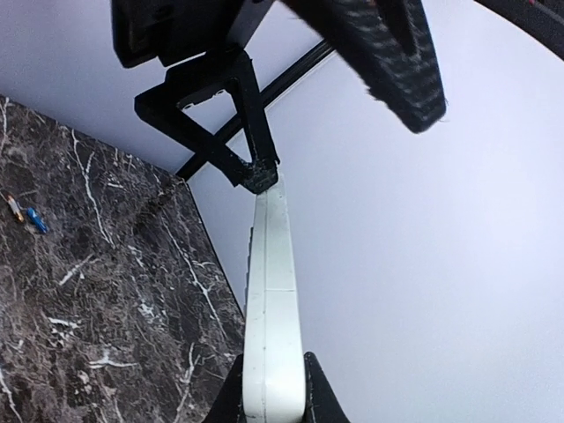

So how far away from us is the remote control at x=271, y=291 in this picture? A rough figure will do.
85 mm
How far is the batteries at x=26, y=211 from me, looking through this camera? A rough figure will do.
324 mm
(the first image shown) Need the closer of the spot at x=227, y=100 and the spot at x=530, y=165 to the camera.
the spot at x=530, y=165
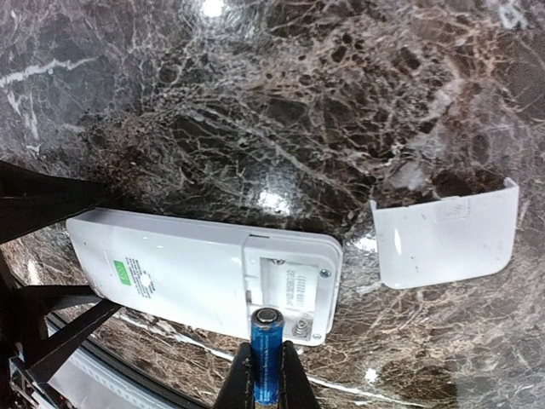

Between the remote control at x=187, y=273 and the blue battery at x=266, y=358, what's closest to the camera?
the blue battery
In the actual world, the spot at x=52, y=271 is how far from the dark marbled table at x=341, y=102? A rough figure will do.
243 mm
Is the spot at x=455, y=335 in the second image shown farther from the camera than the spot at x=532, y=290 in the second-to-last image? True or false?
false
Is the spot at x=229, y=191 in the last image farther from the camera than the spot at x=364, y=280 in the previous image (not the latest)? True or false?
false
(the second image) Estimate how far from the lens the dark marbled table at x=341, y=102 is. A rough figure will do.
88 mm
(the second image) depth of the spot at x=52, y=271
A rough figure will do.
193 mm
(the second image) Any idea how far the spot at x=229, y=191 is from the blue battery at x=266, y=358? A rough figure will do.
63 mm
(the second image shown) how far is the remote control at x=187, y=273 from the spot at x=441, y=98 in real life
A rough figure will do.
115 mm
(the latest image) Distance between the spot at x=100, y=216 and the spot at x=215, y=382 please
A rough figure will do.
149 mm
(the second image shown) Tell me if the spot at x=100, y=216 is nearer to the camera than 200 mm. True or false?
true
